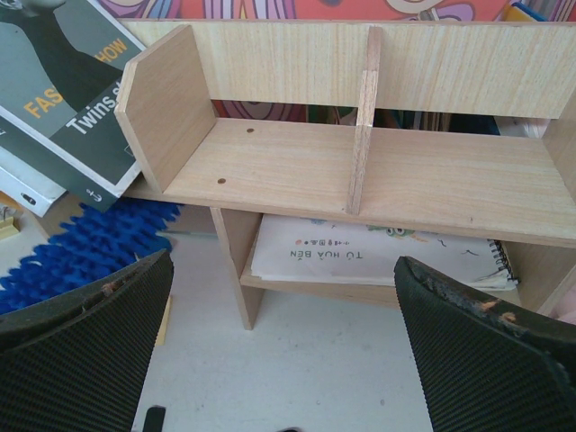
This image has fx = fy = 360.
The spiral notebook at pixel <297, 249> — how far ahead of the fingertips along the approach axis?
Approximately 6.5 inches
The white book at pixel <22, 184> is how far from the camera?
Approximately 11.7 inches
Is the spiral notebook at pixel <297, 249> right of the gripper or left of it?
Right
Check whether the white book at pixel <22, 184> lies right of the TCP.
No
